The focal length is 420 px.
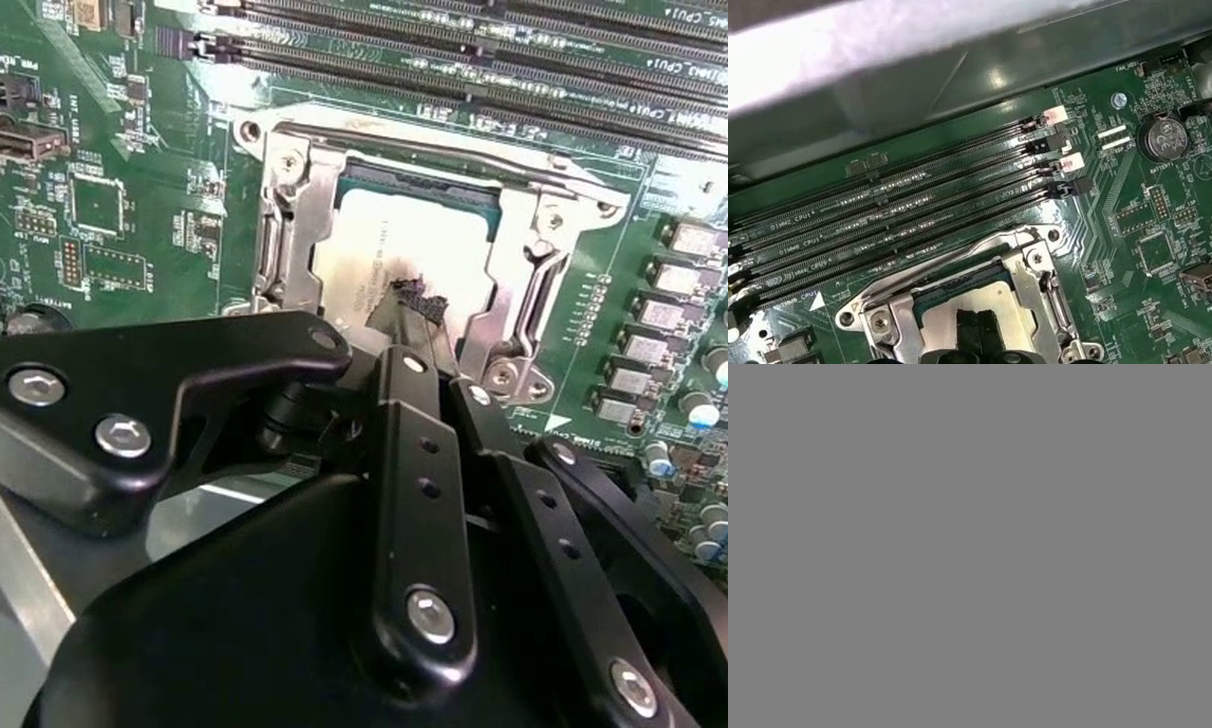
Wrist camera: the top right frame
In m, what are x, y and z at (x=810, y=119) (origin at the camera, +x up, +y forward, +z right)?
(0.017, 0.109, -0.042)

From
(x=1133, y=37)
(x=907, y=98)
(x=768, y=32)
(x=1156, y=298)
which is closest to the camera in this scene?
(x=768, y=32)

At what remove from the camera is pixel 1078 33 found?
0.109 metres

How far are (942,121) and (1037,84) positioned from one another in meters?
0.046

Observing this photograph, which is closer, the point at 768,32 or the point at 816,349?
the point at 768,32

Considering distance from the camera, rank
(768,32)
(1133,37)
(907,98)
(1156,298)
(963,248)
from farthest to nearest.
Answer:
(1156,298), (963,248), (1133,37), (907,98), (768,32)

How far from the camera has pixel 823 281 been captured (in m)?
0.168

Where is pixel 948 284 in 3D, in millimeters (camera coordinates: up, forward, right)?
(-42, 175, -9)

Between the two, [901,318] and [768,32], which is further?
[901,318]

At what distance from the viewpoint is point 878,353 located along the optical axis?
0.174 m

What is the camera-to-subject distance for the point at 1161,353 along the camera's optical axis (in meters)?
0.199

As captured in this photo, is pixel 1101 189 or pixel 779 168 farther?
pixel 1101 189

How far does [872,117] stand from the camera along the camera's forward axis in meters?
0.132

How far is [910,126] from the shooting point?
0.170 m

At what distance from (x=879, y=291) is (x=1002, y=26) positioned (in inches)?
6.15

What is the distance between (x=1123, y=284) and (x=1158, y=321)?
0.081 ft

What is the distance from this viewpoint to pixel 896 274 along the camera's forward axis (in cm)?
17.3

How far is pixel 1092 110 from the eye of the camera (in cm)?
19.4

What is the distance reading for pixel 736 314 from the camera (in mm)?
147

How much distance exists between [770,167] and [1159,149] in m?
0.169

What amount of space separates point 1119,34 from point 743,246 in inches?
6.13

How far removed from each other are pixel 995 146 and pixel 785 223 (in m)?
0.092

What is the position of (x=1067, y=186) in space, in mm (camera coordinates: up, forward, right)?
(-2, 175, 40)
